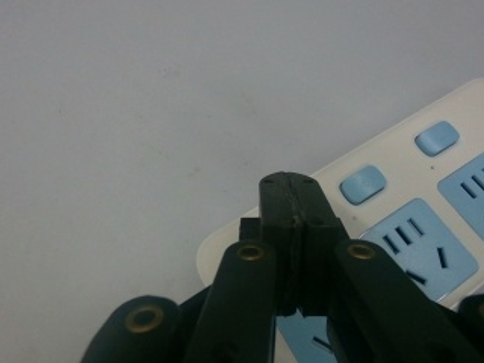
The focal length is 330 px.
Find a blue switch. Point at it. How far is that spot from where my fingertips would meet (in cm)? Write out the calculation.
Where the fingertips would meet: at (282, 200), depth ≈ 11.2 cm
Blue switch: at (436, 139), depth ≈ 14.1 cm
Ahead = object depth - fingertip depth = 14.1 - 11.2 = 2.9 cm
Right of the fingertips ≈ 6.9 cm
Down from the fingertips ≈ -2.4 cm
Straight-line distance = √(ahead² + right² + down²) = √(2.9² + 6.9² + (-2.4)²) = 7.9 cm
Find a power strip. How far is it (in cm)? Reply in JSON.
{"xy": [451, 191], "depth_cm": 13.4}
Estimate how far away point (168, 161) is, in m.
0.173
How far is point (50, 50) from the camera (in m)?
0.205
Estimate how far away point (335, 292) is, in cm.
7.2
